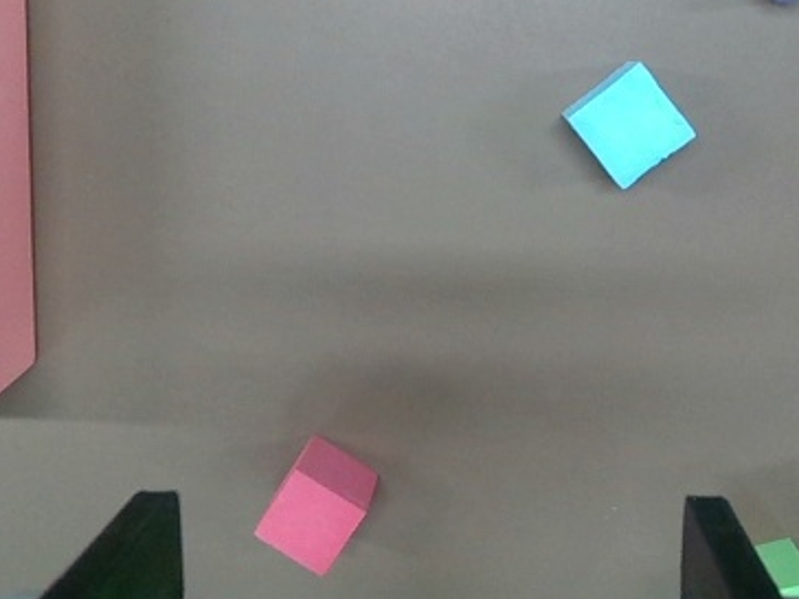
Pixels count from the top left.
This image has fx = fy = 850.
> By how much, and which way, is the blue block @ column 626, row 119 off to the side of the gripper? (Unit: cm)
9.8 cm right
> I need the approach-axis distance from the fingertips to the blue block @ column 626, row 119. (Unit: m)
0.392 m
